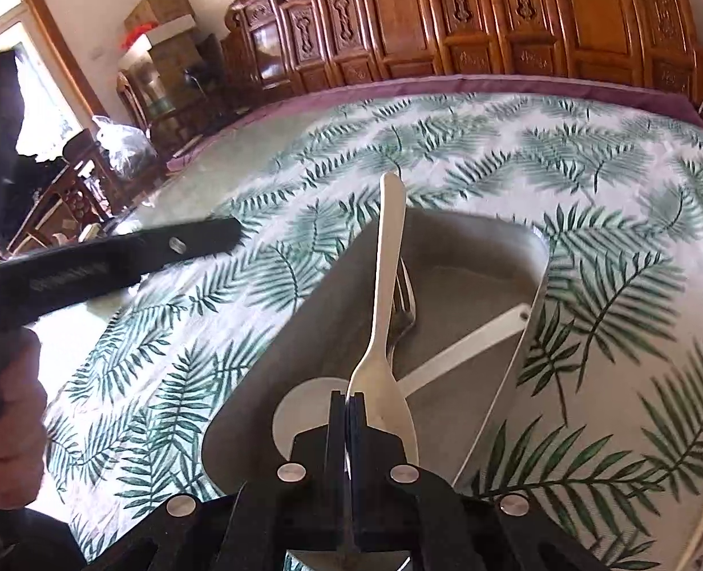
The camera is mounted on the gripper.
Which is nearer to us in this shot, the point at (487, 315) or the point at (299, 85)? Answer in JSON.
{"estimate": "point at (487, 315)"}
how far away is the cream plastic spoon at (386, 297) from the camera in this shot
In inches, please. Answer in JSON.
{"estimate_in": 5.9}
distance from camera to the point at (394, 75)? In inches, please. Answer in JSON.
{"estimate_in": 46.6}
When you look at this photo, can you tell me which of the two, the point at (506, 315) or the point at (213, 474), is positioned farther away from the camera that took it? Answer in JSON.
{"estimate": "point at (506, 315)"}
